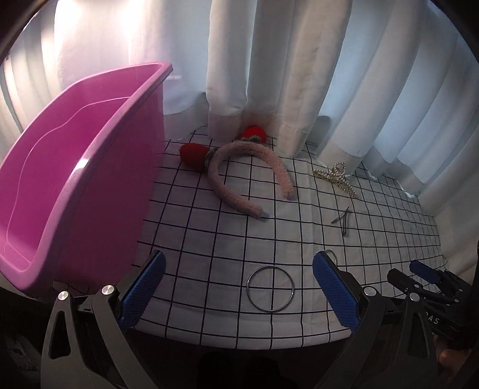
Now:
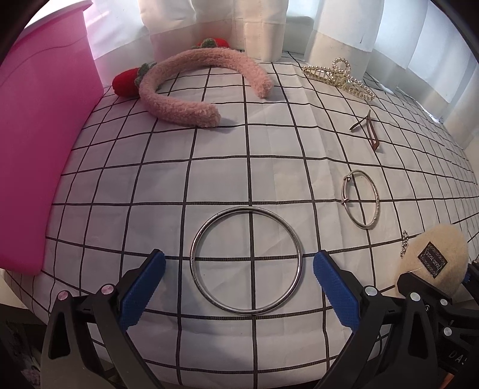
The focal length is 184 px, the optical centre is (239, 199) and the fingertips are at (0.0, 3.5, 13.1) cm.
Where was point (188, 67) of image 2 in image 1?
[237, 153]
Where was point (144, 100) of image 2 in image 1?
[214, 185]
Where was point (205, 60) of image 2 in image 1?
[249, 151]
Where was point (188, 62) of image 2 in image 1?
[238, 150]
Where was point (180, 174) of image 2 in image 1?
[240, 244]
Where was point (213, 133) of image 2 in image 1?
[257, 221]
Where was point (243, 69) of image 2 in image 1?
[275, 170]
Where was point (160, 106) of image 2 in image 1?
[228, 197]
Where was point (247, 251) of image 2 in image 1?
[271, 285]
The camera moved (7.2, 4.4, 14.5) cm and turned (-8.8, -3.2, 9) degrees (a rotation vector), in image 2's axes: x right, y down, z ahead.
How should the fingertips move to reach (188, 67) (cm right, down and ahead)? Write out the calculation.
In image 1: (237, 153)
Lens distortion: too large to triangulate
Estimated depth ≈ 21.3 cm
Right of the camera ≈ -7.5 cm
Down from the camera ≈ -19.7 cm
Offset = (right, down, depth) − fingertips = (-7.5, -19.7, 21.3) − (0.0, 3.5, 13.1) = (-7.5, -23.2, 8.2) cm
Is that point where the fingertips would close? no
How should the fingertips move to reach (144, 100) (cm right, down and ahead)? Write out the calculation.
In image 1: (214, 185)
Lens distortion: too large to triangulate
Estimated depth ≈ 15.9 cm
Right of the camera ≈ -10.3 cm
Down from the camera ≈ -10.8 cm
Offset = (right, down, depth) − fingertips = (-10.3, -10.8, 15.9) − (0.0, 3.5, 13.1) = (-10.3, -14.3, 2.8) cm
Is that point where the fingertips would close? no
